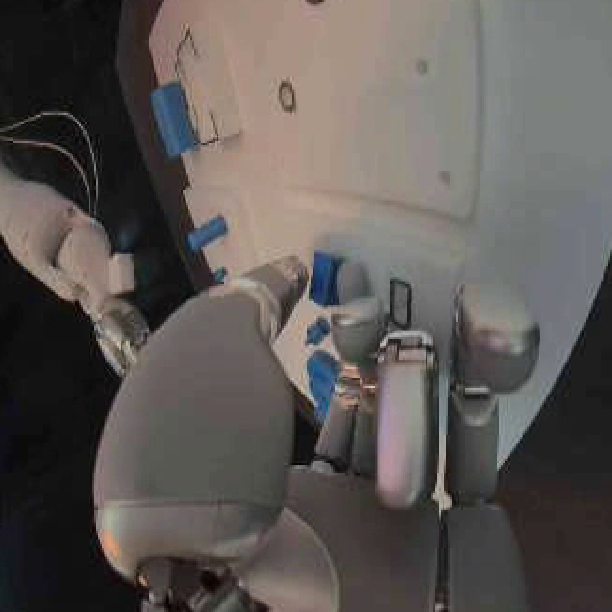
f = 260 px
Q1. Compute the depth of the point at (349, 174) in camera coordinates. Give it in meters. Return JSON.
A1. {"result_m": 0.110}

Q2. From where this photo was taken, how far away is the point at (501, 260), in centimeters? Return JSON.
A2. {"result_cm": 7.6}

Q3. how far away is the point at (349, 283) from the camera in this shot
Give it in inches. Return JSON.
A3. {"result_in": 4.9}

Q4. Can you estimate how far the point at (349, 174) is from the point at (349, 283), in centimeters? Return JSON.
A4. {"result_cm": 4.2}

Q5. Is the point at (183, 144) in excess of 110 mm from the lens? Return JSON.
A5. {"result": true}

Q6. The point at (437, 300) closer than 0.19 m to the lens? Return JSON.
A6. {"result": true}

